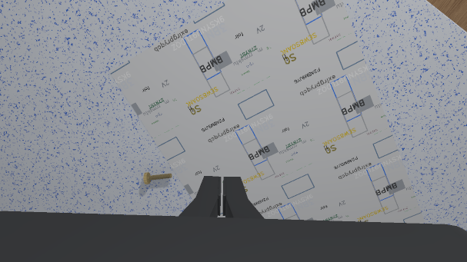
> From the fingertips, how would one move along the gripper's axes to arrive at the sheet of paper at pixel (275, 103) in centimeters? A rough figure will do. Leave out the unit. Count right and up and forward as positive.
5, 2, 11
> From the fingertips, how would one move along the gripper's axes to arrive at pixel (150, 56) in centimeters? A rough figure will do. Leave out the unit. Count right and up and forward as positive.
-7, 6, 12
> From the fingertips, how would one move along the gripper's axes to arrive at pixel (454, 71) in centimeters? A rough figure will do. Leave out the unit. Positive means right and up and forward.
21, 5, 12
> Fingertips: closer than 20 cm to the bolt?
Yes
